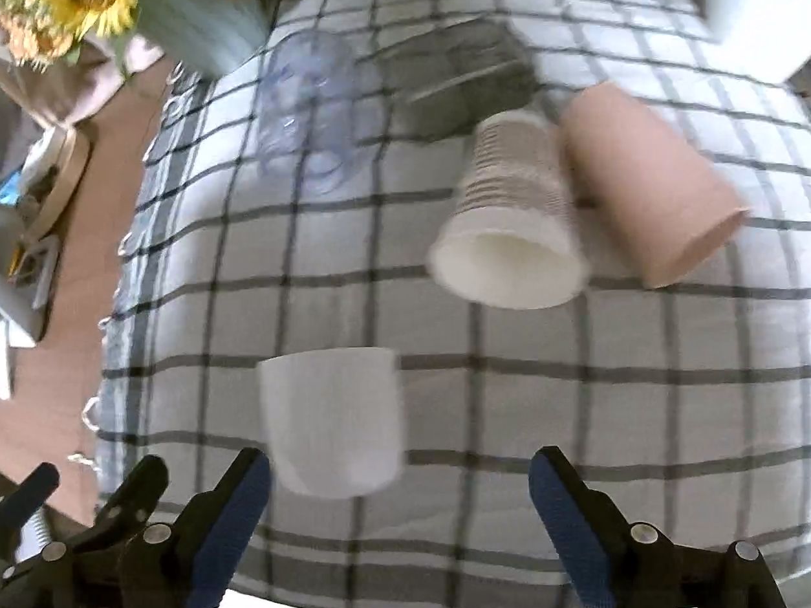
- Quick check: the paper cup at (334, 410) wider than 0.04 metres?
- yep
